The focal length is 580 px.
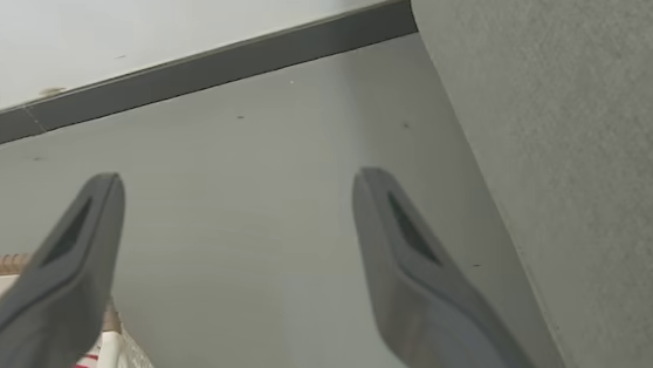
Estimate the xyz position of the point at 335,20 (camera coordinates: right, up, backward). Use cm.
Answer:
(0.8, 15.0, -53.8)

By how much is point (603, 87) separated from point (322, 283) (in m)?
0.29

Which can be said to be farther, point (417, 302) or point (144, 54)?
point (144, 54)

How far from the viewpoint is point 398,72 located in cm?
55.0

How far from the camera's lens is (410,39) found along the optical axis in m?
0.57

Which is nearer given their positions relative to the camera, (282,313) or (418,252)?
(418,252)

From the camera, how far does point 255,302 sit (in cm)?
44.8

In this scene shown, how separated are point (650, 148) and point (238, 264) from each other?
34.0 centimetres

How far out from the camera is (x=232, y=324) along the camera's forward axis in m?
0.44

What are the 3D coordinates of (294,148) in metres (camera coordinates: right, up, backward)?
(-0.028, 0.033, -0.523)

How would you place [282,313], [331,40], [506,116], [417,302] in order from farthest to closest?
1. [331,40]
2. [282,313]
3. [506,116]
4. [417,302]

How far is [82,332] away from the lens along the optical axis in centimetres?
8.0

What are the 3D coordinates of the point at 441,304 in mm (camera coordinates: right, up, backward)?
(15, -16, -82)

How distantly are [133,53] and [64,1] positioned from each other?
0.269 feet

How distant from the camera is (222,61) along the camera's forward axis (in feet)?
1.80

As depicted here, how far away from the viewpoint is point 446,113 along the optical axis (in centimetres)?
51.8

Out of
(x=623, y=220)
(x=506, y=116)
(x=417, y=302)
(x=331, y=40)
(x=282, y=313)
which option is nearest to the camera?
(x=417, y=302)

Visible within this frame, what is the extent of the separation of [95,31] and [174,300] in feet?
0.82

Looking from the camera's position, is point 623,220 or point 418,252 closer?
point 418,252

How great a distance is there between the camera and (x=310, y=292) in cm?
44.8

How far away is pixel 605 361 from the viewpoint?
23.3 centimetres

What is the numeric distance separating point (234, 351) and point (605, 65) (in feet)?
1.06

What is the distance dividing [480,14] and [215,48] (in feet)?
1.05
